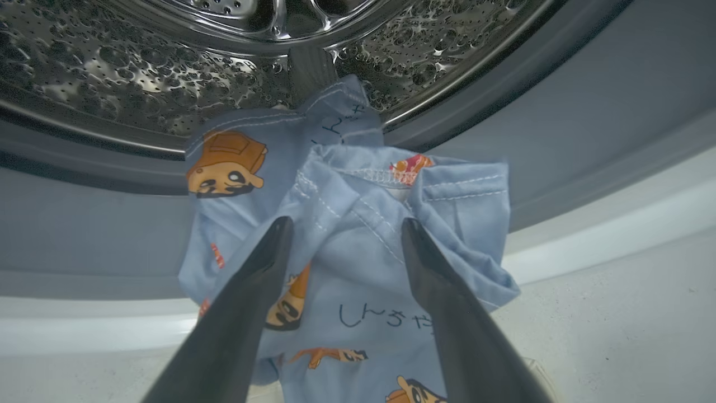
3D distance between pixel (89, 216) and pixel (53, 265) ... 1 inch.
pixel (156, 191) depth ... 7 inches.
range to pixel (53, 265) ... 5 inches.
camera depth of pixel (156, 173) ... 7 inches.
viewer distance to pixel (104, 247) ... 6 inches.
